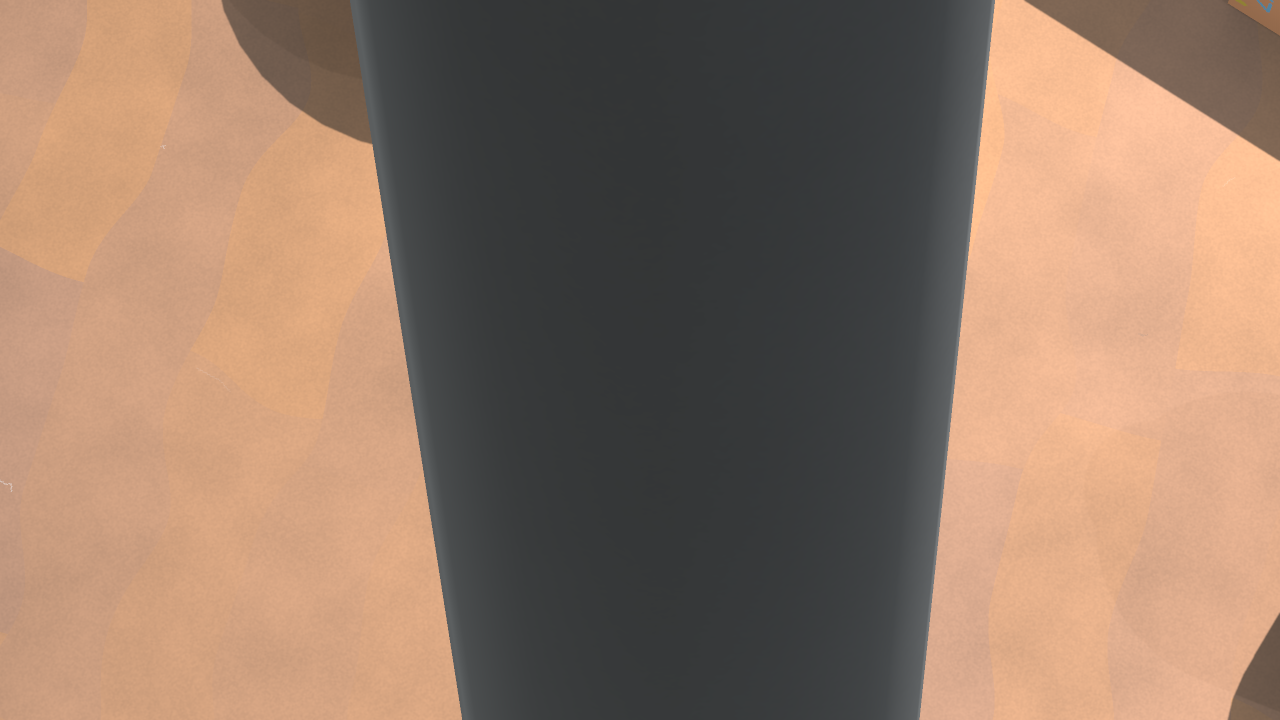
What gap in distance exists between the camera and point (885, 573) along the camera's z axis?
29.3 cm

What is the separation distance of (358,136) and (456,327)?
0.639 metres

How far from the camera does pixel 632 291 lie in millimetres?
242

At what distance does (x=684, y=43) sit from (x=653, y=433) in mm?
48

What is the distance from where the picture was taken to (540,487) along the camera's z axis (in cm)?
27.2

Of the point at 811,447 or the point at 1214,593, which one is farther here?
the point at 1214,593

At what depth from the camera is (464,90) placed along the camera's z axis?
0.750 feet

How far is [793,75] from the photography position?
22.2cm

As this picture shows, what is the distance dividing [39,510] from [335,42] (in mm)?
143

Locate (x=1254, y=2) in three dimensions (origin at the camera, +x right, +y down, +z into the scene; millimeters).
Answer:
(156, -91, 900)

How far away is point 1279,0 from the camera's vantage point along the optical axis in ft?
2.925

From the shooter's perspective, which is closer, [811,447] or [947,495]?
[811,447]

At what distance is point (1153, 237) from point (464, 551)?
60.9cm

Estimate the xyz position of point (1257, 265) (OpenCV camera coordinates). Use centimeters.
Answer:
(15.4, -2.4, 88.3)

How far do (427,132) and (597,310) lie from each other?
0.018 meters

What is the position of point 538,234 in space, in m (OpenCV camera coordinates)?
(-0.007, -0.008, 0.240)

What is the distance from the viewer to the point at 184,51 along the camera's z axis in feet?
2.963

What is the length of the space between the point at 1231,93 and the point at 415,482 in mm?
230

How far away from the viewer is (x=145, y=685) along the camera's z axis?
2.764 feet

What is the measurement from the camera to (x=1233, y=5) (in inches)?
35.74
